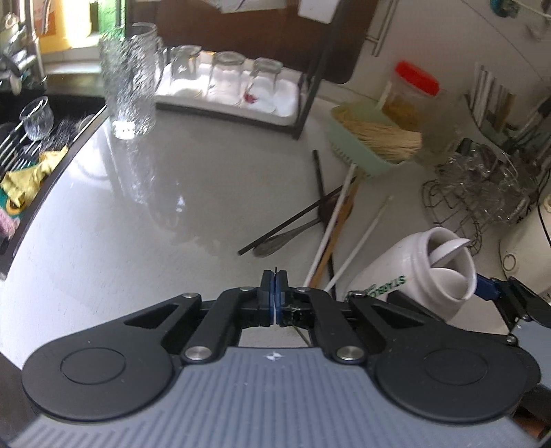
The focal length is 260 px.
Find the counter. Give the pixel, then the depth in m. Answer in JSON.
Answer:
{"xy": [155, 207], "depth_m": 0.280}

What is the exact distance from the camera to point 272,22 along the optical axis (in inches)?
12.79

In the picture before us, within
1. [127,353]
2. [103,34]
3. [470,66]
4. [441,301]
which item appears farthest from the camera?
[470,66]

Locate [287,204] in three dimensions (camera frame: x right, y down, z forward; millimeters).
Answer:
(15, -17, 328)

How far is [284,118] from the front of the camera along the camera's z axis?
1.291 feet

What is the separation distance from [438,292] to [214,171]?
0.288m

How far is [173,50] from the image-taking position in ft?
1.137

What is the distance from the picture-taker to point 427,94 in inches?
14.28

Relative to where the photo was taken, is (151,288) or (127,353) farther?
(151,288)

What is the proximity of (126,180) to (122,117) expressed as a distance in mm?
98

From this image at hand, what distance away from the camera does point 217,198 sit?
1.011 feet

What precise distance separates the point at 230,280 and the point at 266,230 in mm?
75

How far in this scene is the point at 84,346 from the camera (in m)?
0.050

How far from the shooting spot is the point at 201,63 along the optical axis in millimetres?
376

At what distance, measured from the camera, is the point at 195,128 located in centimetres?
36.8

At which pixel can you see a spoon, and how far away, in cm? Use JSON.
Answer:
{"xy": [286, 238], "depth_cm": 29.9}

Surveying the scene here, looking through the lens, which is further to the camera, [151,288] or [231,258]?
[231,258]

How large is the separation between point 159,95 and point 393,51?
0.437 m

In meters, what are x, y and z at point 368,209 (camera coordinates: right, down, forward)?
(0.135, -0.011, 0.359)
